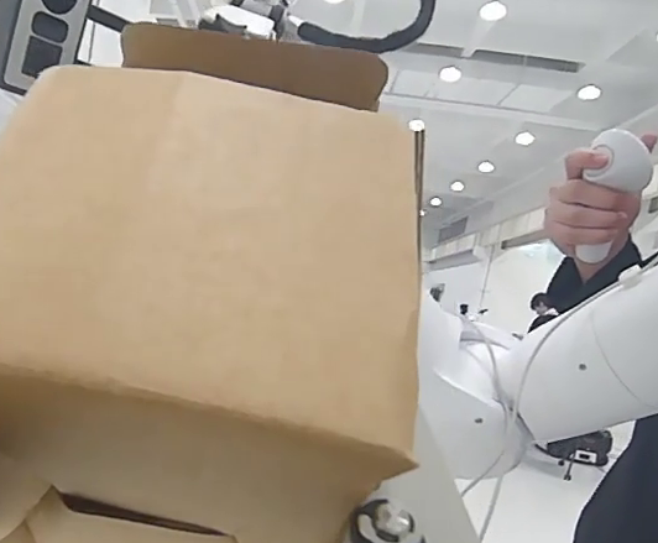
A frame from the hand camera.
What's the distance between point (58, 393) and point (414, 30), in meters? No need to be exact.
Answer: Estimated: 0.25 meters.
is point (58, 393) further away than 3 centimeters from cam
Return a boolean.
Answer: True
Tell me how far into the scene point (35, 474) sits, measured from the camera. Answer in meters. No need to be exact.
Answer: Depth: 0.09 meters.
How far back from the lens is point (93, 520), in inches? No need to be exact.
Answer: Roughly 4 inches from the viewpoint.
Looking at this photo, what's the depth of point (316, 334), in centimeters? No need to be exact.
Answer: Roughly 9 centimeters.
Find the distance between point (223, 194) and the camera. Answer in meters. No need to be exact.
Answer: 0.11 meters.
